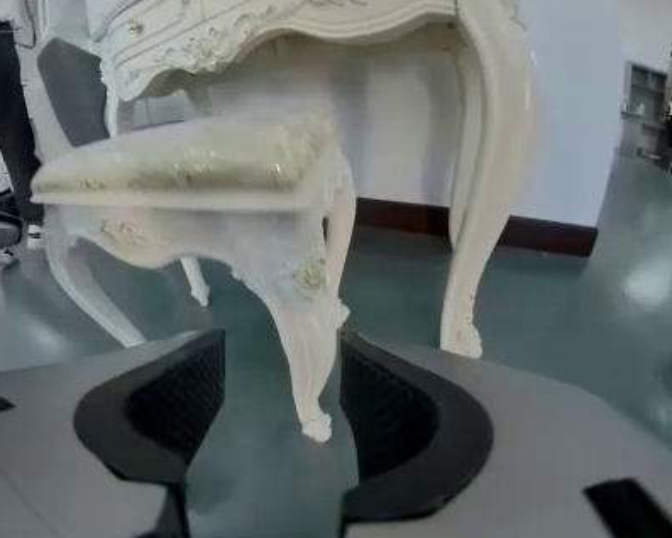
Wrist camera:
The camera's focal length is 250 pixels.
Prompt: What is the distance between the camera and pixel [156, 93]? (in cm) Answer in JSON.
Response: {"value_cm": 43.3}

Prompt: what depth is pixel [336, 114] at
(in cm) Answer in JSON.
Response: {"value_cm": 67.4}

Prompt: I need the depth offset of pixel [439, 127] relative to pixel [390, 427], please. (in cm) Answer in JSON.
Response: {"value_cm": 52.2}

